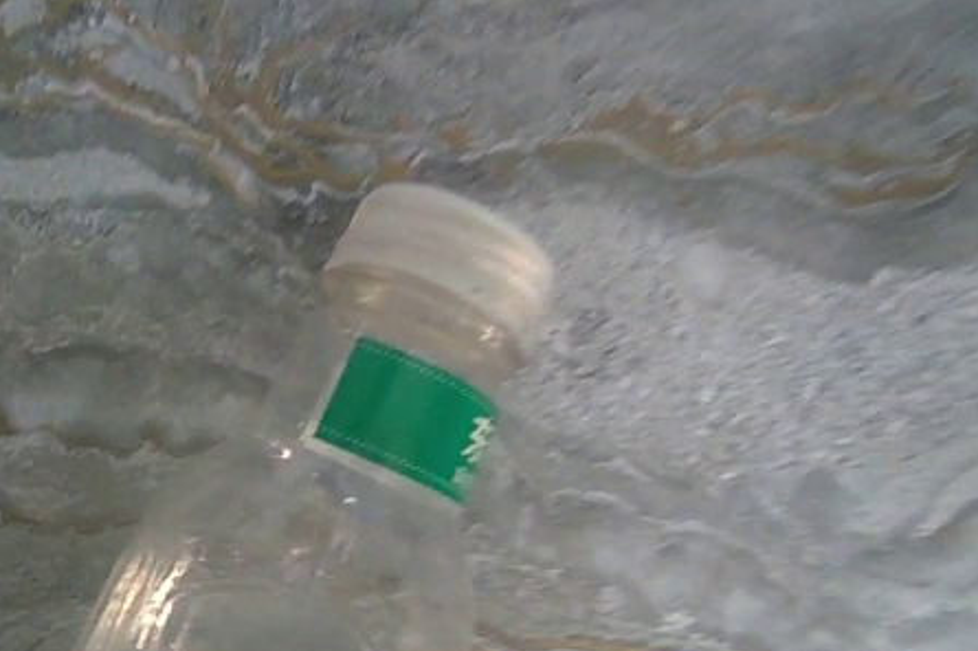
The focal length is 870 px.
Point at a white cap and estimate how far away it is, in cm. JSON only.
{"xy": [431, 236], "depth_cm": 14.6}
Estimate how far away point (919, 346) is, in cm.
18.7
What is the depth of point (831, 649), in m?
0.184
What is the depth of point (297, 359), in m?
0.179
